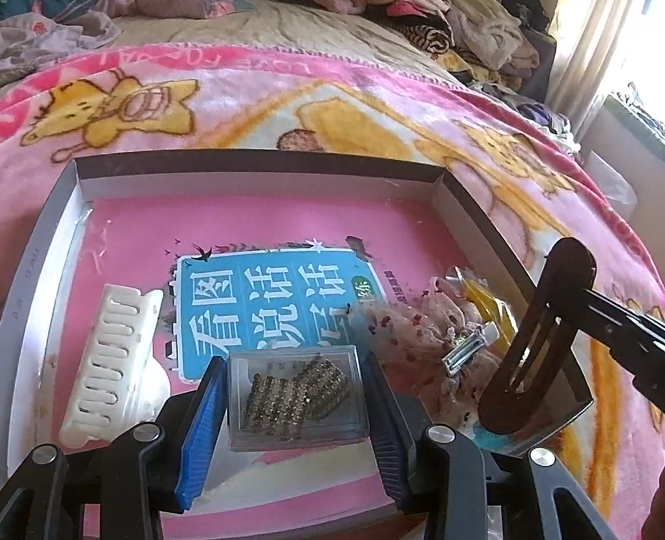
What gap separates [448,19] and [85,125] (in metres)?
1.637

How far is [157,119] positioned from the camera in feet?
0.997

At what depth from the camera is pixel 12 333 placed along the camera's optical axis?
0.109 metres

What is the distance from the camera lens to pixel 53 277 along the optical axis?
0.156m

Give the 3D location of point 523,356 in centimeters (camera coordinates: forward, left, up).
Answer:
(16.5, -10.3, -4.4)

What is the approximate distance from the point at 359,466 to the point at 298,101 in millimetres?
395

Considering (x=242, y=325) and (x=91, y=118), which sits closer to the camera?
(x=242, y=325)

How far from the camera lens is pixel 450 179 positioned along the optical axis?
291 mm

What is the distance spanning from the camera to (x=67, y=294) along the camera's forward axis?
16.2 cm

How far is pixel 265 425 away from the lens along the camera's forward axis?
9.7cm

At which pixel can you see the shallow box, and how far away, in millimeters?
(477, 214), 267 millimeters

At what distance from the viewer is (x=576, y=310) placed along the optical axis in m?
0.146

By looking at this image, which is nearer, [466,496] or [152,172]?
[466,496]

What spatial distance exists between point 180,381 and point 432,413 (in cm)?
12.3

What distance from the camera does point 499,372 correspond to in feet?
0.541

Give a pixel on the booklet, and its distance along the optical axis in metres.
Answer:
[270,306], 0.191 metres

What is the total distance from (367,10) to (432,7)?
312 millimetres

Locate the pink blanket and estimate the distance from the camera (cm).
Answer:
(350,88), 49.0 cm

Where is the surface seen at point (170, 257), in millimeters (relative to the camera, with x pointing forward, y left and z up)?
(199, 98, 8)

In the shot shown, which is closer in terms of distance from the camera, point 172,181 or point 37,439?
point 37,439
